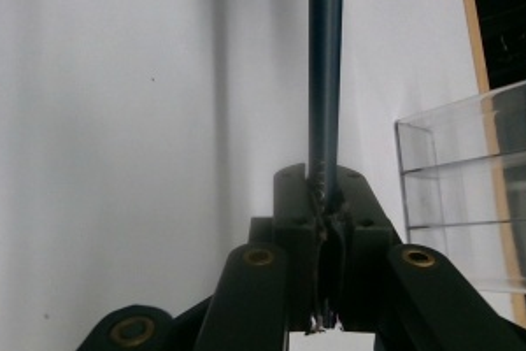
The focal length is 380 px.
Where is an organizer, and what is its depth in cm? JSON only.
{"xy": [495, 188], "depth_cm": 23.7}
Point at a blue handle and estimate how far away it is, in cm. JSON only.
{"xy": [325, 76], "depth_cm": 9.0}
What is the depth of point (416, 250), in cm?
7.5
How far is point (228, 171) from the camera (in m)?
0.190
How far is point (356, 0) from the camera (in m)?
0.287
